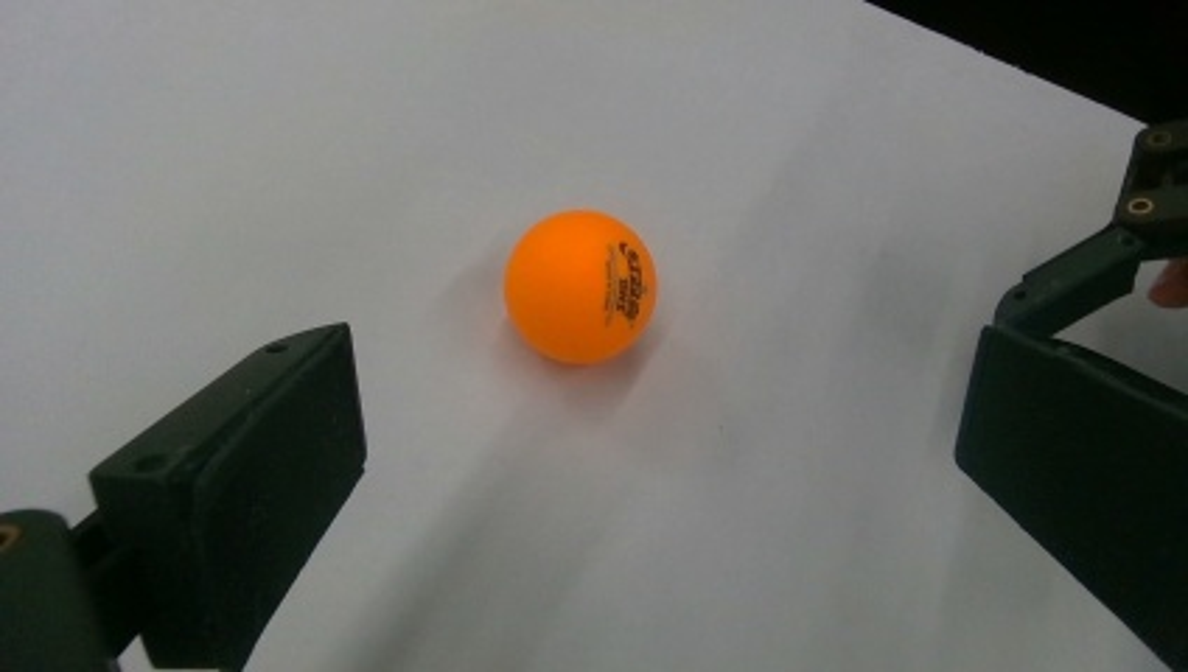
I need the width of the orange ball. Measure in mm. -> 38
